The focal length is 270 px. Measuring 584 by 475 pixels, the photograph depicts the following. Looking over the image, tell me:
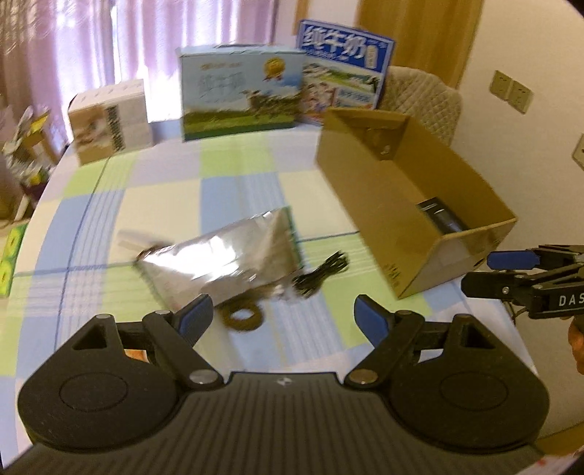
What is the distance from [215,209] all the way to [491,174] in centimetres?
91.4

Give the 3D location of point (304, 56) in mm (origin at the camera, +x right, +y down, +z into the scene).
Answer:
(44, -390, 512)

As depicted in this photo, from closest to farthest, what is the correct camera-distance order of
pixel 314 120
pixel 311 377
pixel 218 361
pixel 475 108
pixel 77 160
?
1. pixel 311 377
2. pixel 218 361
3. pixel 77 160
4. pixel 314 120
5. pixel 475 108

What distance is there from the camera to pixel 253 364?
27.5cm

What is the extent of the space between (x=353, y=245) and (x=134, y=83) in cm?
56.4

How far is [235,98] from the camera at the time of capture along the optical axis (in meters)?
0.533

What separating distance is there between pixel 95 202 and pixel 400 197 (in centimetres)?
49.3

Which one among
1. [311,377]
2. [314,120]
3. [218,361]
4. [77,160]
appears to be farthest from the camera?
[314,120]

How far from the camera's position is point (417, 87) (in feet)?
2.293

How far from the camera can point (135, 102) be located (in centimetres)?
44.2

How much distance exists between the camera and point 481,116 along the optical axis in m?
0.719

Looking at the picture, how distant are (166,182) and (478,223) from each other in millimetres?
571

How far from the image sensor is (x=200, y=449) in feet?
0.120

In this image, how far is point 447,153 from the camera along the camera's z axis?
0.442 metres

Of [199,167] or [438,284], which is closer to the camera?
[438,284]

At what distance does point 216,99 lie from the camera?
0.517 meters

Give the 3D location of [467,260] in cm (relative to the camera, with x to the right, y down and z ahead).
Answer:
(27.3, 4.1, 34.0)

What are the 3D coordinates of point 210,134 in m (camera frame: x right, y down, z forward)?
(-0.169, -0.221, 0.573)

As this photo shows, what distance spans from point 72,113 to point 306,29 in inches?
21.47

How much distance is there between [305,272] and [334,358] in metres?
0.126

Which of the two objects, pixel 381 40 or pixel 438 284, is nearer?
pixel 438 284

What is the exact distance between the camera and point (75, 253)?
33.0 centimetres

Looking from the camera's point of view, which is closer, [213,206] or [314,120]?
[213,206]
